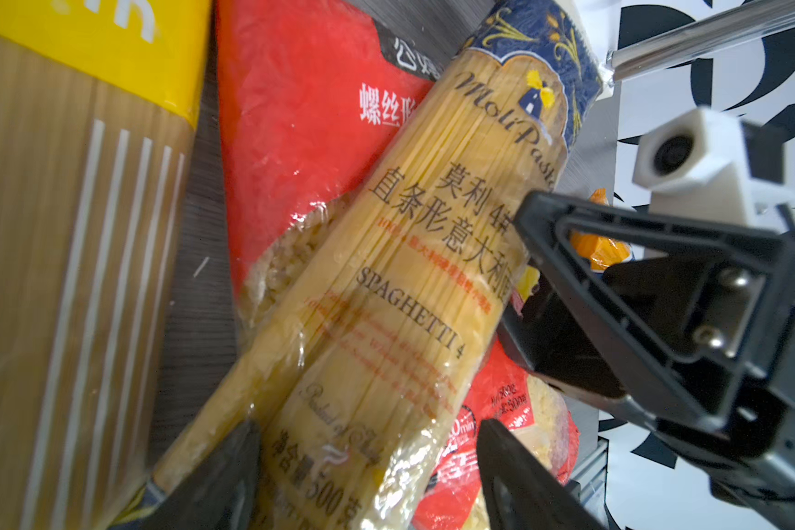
**Is the dark-blue-ended spaghetti pack at (415, 285) beyond where the jaws end up after a 2 in advance along their pointing direction?**
no

**the move, not forward, that aims the claw at the dark-blue-ended spaghetti pack at (415, 285), in inches? Reply in plain English.**
Shift it 0.7 in right and 1.4 in up.

